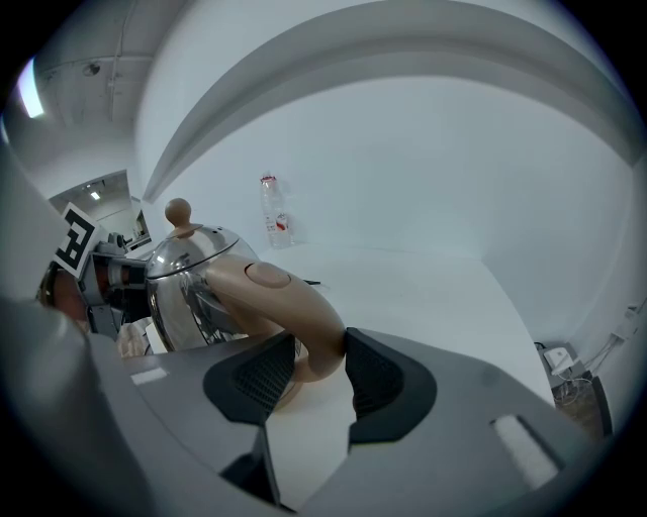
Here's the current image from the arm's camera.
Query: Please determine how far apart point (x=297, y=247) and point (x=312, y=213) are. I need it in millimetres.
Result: I get 150mm.
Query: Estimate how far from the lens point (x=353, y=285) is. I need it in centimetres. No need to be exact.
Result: The camera is 39cm from point (x=353, y=285).
